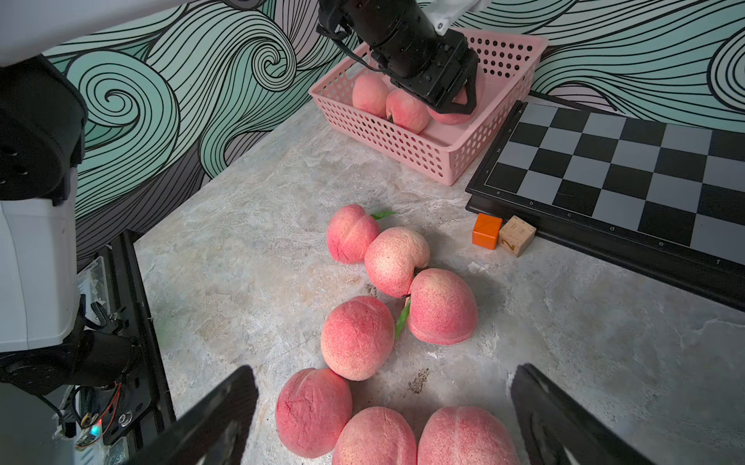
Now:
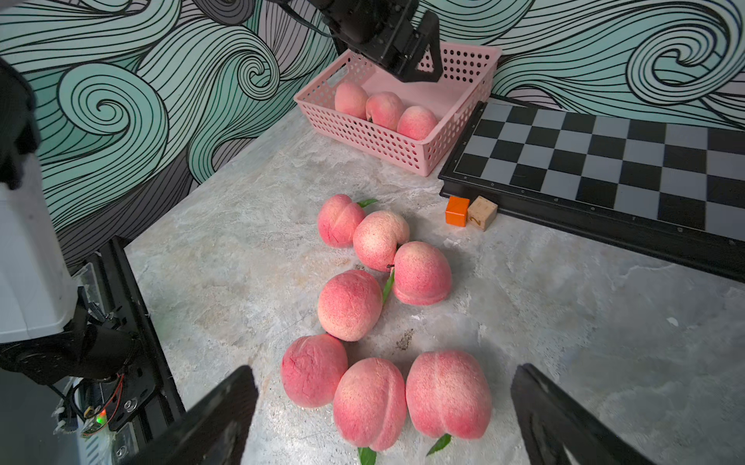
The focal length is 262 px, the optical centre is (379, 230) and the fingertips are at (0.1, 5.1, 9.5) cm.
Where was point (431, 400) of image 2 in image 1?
out of view
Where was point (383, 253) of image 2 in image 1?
[398, 280]
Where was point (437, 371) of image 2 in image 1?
[457, 444]
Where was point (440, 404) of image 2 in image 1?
out of view
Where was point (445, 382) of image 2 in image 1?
[467, 462]
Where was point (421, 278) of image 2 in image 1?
[441, 318]
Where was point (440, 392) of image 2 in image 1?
out of view
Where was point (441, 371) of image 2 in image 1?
[463, 445]
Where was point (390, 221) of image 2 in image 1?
[407, 242]
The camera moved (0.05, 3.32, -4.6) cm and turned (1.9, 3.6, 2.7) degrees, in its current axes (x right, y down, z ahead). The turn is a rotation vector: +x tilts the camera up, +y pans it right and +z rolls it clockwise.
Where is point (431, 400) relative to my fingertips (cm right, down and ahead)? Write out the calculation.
Match in image 1: out of view, so can't triangulate
Depth ≈ 23.3 cm
Right of the camera ≈ 4.7 cm
Down from the camera ≈ 14.1 cm
Offset = (right, down, depth) − fingertips = (4.7, 14.1, 23.3) − (0.1, 5.1, 9.5) = (4.6, 9.0, 13.8) cm
Between the fingers? no
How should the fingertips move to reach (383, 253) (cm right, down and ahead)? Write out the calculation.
Match in image 1: (398, 280)
Lens distortion: small
Corrected for the turn = (398, 280) rotated by (-1.9, -3.6, -2.7) degrees = (384, 288)
Parallax in y = 288 − 253 = 35 px
Pixels from centre = 288 − 230 = 58 px
Depth = (focal length × move down − pixels from centre × move ahead) ÷ parallax = (262 × 3.32 − 58 × (-4.6)) ÷ 35 = (869.84 − (-266.8)) ÷ 35 = 1136.64 ÷ 35 = 32.5 cm
Right of the camera ≈ 0.5 cm
Down from the camera ≈ 2.7 cm
Offset = (right, down, depth) − fingertips = (0.5, 2.7, 32.5) − (0.1, 5.1, 9.5) = (0.4, -2.4, 23.0) cm
Between the fingers? no
